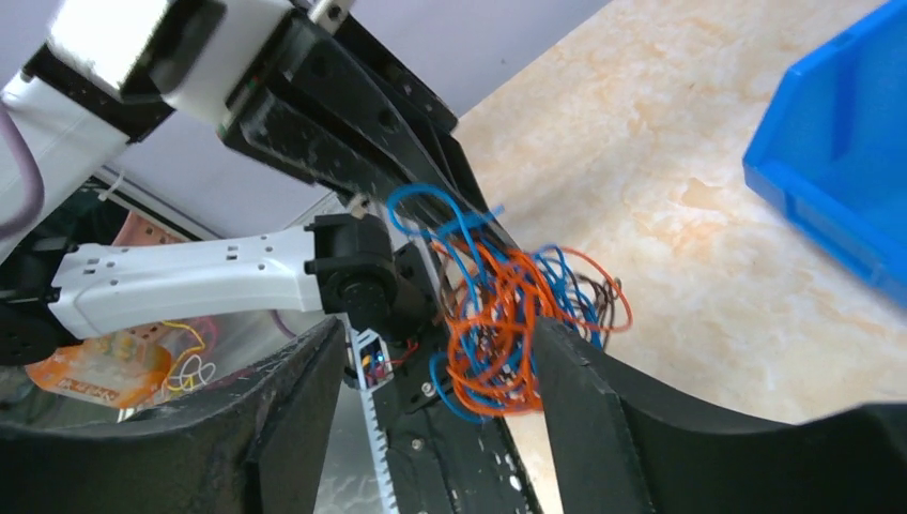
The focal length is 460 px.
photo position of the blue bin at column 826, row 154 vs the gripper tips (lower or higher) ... higher
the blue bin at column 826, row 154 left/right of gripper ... right
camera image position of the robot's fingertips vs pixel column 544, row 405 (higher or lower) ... higher
